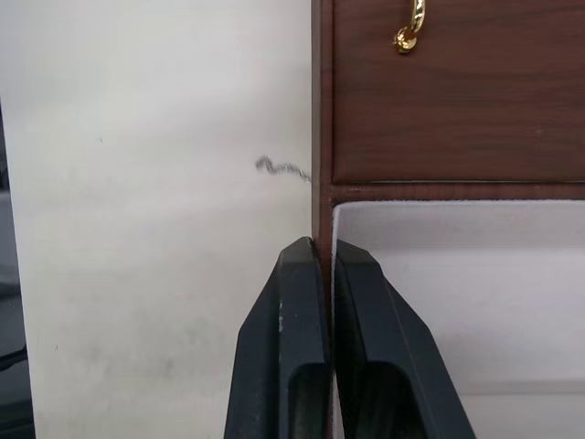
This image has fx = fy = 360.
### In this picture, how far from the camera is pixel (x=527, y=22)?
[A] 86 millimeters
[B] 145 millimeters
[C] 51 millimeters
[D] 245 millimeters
A

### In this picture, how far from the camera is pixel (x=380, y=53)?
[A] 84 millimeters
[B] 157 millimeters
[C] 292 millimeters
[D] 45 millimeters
A

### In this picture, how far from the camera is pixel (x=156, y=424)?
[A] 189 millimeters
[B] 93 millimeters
A

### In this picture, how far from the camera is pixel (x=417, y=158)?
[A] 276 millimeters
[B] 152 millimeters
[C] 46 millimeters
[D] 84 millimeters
D

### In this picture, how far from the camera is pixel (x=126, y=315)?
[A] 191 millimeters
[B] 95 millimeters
A

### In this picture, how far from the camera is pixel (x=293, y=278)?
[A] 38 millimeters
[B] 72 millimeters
B

